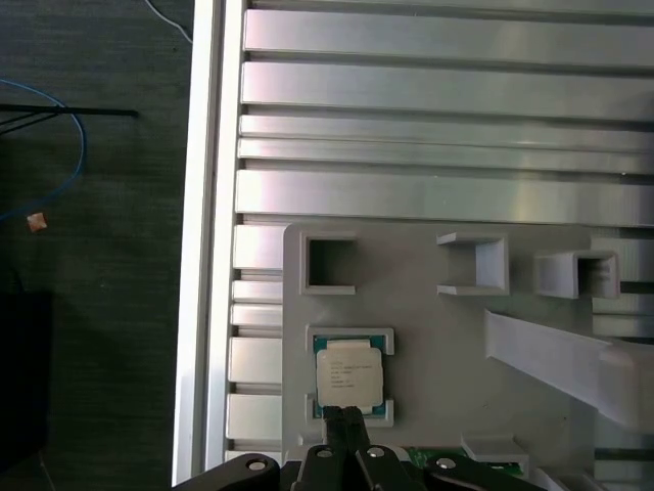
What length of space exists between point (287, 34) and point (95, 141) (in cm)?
108.0

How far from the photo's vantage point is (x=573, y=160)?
292mm

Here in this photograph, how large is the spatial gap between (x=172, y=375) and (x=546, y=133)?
1103 millimetres

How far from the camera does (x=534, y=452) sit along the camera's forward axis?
27.7 cm

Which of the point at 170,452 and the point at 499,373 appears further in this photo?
the point at 170,452

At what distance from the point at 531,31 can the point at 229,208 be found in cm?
25.7

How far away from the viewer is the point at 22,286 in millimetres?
1128

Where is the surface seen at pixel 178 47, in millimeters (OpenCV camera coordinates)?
(-431, -586, 1158)

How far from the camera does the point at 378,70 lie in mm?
293

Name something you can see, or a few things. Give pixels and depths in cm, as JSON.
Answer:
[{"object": "grey fixture", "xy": [429, 338], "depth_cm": 27.9}, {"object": "cpu", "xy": [349, 376], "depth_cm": 26.3}]

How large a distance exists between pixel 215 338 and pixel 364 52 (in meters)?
0.232

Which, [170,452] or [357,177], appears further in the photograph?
[170,452]

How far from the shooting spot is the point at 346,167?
29.2 centimetres

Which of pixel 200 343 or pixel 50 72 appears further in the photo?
pixel 50 72

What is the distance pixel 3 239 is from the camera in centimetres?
113.4

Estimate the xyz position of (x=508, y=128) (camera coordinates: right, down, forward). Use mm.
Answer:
(132, -89, 292)

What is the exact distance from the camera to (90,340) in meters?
1.122

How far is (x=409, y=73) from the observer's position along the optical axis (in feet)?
0.962
